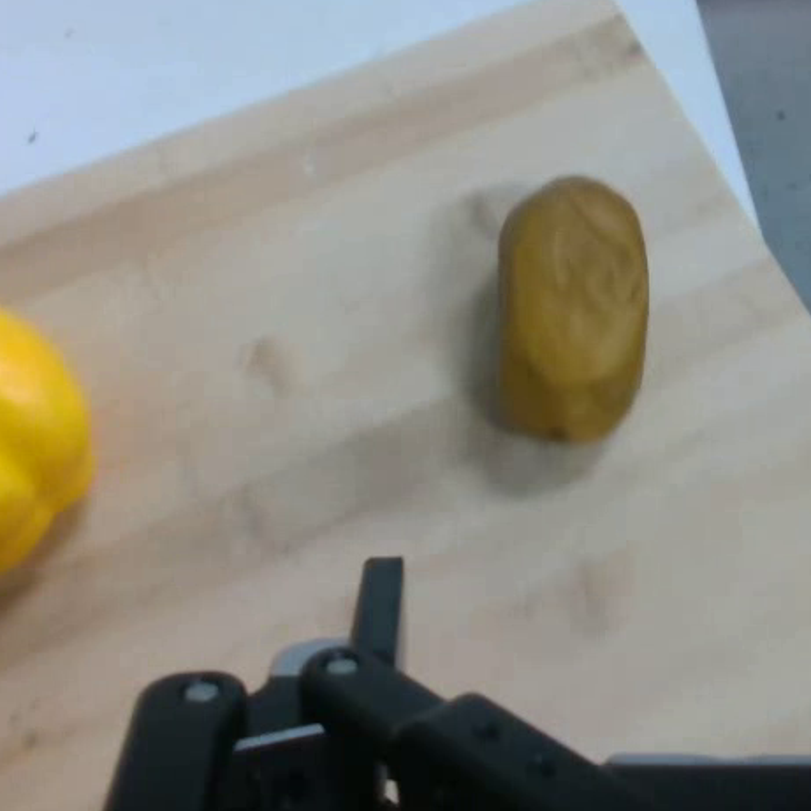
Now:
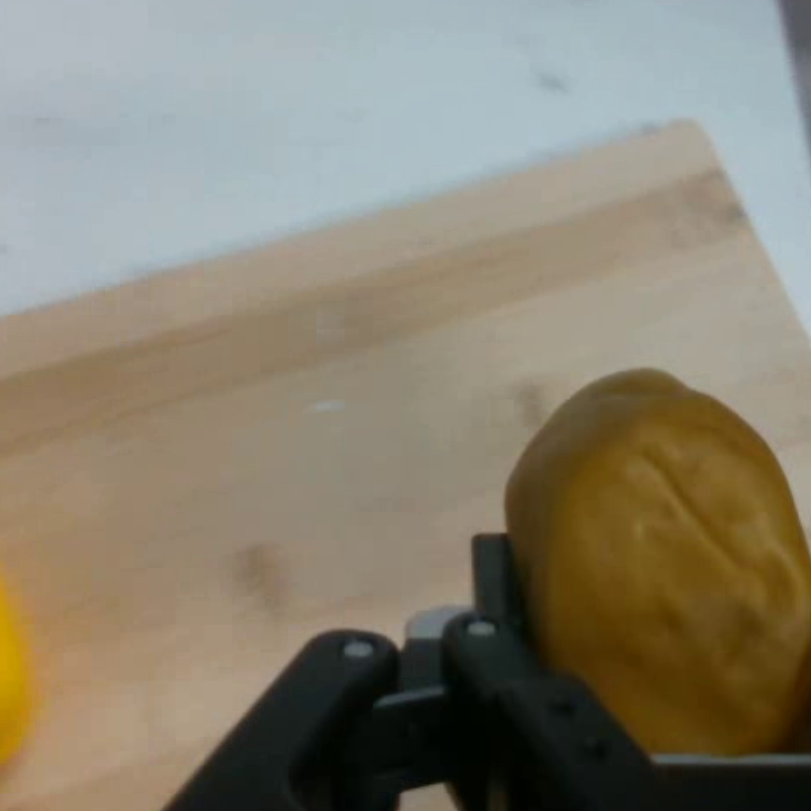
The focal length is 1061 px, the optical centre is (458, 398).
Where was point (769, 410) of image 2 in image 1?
[674, 200]
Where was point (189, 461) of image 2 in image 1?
[198, 280]
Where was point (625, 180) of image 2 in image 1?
[539, 29]
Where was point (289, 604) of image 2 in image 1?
[292, 383]
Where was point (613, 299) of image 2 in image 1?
[537, 124]
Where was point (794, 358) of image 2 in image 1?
[691, 157]
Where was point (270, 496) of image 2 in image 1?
[267, 302]
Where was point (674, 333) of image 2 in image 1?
[590, 146]
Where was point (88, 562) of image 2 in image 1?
[124, 363]
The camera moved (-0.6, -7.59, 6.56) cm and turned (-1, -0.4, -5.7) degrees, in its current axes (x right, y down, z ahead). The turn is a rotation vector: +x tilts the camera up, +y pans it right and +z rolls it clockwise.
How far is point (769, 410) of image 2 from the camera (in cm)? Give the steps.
In image 1: (674, 200)
Lens distortion: small
Without the rotation = (674, 200) rotated by (1, 0.4, 5.7) degrees = (702, 203)
Shift in y = 203 - 410 = -207 px
Pixels from centre = 203 - 398 = -195 px
Depth = (focal length × move down - pixels from centre × move ahead) / shift = (1061 × (-7.59) - (-195) × 6.56) / (-207) = (-8052.99 - (-1279.2)) / (-207) = -6773.79 / (-207) = 32.7 cm
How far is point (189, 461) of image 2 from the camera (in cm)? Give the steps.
In image 1: (198, 280)
Lens distortion: small
Without the rotation = (198, 280) rotated by (1, 0.4, 5.7) degrees = (219, 237)
Shift in y = 237 - 461 = -224 px
Pixels from centre = 237 - 398 = -161 px
Depth = (focal length × move down - pixels from centre × move ahead) / shift = (1061 × (-7.59) - (-161) × 6.56) / (-224) = (-8052.99 - (-1056.16)) / (-224) = -6996.83 / (-224) = 31.2 cm
